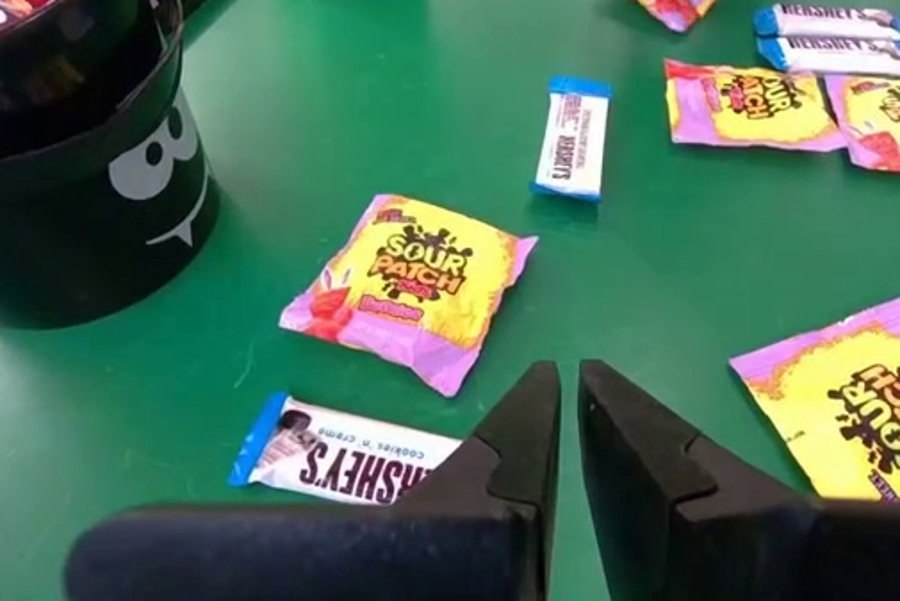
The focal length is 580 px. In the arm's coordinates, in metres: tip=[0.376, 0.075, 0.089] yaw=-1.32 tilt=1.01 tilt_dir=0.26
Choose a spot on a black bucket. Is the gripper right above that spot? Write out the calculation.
Black bucket: at (79, 214)
Where the gripper would land: (558, 531)
Gap right in the picture: about -0.159 m
Gap up in the picture: about 0.085 m
Picture right, in the arm's axes = (cos(yaw), sin(yaw)) = (cos(-1.32), sin(-1.32)) = (0.248, -0.969)
Picture up, in the arm's axes = (-sin(yaw), cos(yaw)) = (0.969, 0.248)
Move = gap right * picture right + gap up * picture up = -0.159 * (0.248, -0.969) + 0.085 * (0.969, 0.248) = (0.043, 0.175) m
Goal = tip + move = (0.376, 0.075) + (0.043, 0.175) = (0.419, 0.250) m
Distance to move = sqrt(0.043^2 + 0.175^2) = 0.180 m
Lined up (within 0.02 m)? 0.180 >= 0.02, so no
